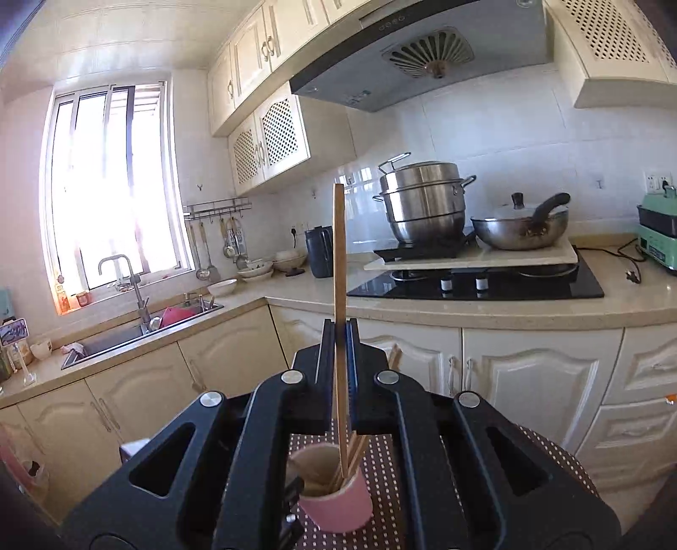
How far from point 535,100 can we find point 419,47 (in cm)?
49.7

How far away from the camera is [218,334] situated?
0.915 m

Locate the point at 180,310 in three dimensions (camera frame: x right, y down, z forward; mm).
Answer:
(-749, 235, 1043)

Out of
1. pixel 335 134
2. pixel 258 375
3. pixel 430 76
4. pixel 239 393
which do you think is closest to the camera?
pixel 430 76

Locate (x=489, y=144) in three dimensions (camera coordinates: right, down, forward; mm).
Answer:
(591, -460, 845)

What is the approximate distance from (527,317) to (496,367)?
0.154 m

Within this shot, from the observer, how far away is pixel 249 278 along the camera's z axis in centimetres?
146.6

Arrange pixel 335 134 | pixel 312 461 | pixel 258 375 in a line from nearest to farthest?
pixel 312 461 → pixel 258 375 → pixel 335 134

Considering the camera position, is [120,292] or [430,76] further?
[120,292]

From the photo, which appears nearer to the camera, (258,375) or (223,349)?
(223,349)

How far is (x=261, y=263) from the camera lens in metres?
1.495

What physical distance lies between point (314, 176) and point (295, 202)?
252mm

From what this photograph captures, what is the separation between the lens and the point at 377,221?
1331 mm

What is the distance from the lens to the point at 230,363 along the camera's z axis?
94.0 cm

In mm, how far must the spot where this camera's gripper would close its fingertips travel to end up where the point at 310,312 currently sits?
792

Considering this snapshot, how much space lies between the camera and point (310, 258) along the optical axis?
1.215 metres

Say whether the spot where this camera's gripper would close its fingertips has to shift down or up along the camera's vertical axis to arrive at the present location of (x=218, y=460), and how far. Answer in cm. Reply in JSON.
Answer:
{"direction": "down", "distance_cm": 1.7}

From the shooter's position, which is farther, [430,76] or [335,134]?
[335,134]

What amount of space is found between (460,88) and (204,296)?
1.593 metres

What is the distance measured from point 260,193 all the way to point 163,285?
0.842 metres

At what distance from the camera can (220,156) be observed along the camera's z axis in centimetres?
148.9

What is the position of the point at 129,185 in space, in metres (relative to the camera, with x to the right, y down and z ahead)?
(-1.257, -0.450, 1.131)

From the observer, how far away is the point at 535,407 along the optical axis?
0.432 metres

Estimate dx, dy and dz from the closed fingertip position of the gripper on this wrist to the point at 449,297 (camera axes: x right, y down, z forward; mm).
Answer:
(273, 57, 490)

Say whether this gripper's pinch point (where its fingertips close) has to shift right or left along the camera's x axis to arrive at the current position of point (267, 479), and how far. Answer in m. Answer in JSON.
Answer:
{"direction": "left", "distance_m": 0.017}

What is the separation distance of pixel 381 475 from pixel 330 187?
1.402 metres

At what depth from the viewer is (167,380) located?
2.407 ft
